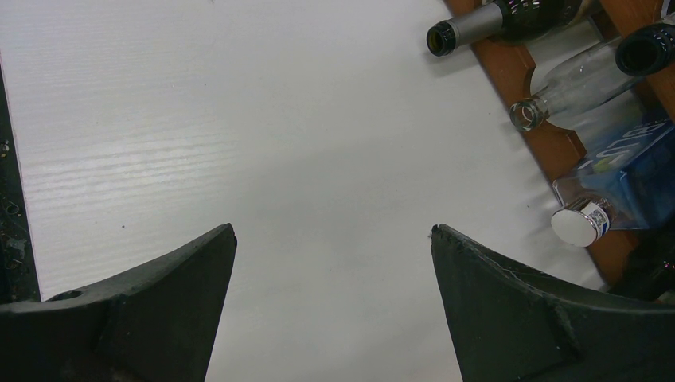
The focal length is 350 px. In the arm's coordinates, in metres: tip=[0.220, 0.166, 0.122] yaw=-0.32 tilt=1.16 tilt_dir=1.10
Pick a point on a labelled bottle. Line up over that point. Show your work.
Labelled bottle: at (614, 192)
Where the gripper would land: (282, 250)
Error right in the image ~ 0.241 m
Error up in the image ~ 0.045 m
Image right, in the arm's axes = (cos(yaw), sin(yaw)) = (cos(-0.32), sin(-0.32)) = (0.949, -0.315)
Image up, in the arm's axes = (-sin(yaw), cos(yaw)) = (0.315, 0.949)
Move = error right * image right + error up * image up = 0.241 * (0.949, -0.315) + 0.045 * (0.315, 0.949) = (0.243, -0.033) m
Goal = tip + move = (0.220, 0.166) + (0.243, -0.033) = (0.463, 0.133) m
Distance to move = sqrt(0.243**2 + (-0.033)**2) = 0.245 m
Lined up to begin with (within 0.02 m)? 0.245 >= 0.02, so no
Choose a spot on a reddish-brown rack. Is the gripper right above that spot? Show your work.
Reddish-brown rack: at (556, 147)
Where the gripper would land: (282, 250)
Error right in the image ~ 0.257 m
Error up in the image ~ 0.104 m
Image right, in the arm's axes = (cos(yaw), sin(yaw)) = (cos(-0.32), sin(-0.32)) = (0.949, -0.315)
Image up, in the arm's axes = (-sin(yaw), cos(yaw)) = (0.315, 0.949)
Move = error right * image right + error up * image up = 0.257 * (0.949, -0.315) + 0.104 * (0.315, 0.949) = (0.277, 0.018) m
Goal = tip + move = (0.220, 0.166) + (0.277, 0.018) = (0.497, 0.184) m
Distance to move = sqrt(0.277**2 + 0.018**2) = 0.278 m
Lined up (within 0.02 m)? 0.278 >= 0.02, so no
